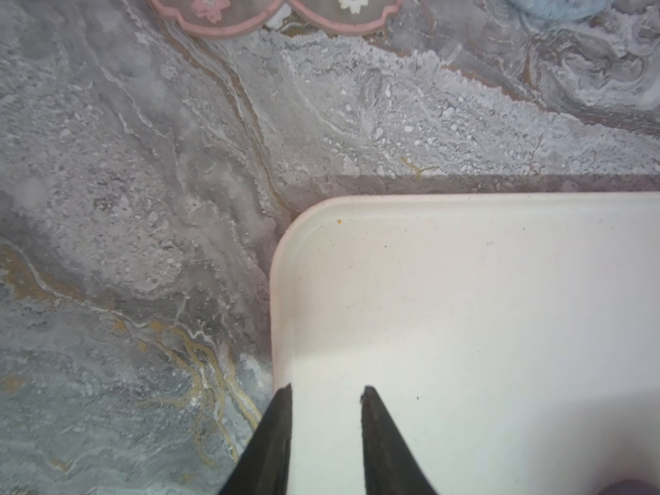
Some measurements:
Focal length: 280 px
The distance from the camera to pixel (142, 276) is 122 mm.
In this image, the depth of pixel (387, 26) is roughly 131 mm.
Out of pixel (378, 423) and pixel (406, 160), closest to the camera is pixel (378, 423).
